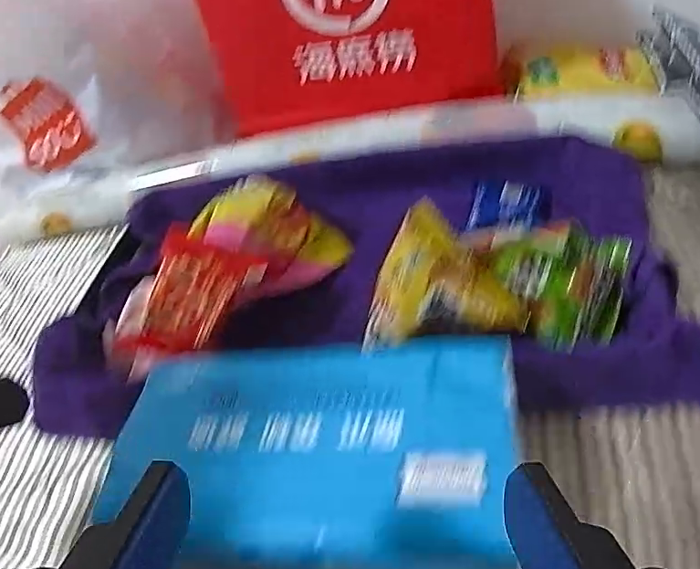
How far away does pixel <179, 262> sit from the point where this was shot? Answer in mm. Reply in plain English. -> 273 millimeters.
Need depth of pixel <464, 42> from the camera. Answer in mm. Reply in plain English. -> About 394 millimeters.
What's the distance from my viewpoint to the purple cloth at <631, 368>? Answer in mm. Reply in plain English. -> About 219 millimeters from the camera.
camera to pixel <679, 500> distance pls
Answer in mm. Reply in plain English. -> It's about 193 millimeters away.
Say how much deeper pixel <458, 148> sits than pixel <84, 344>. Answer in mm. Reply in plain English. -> About 69 millimeters.
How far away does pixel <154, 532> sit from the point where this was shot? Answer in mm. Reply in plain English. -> About 89 millimeters from the camera.
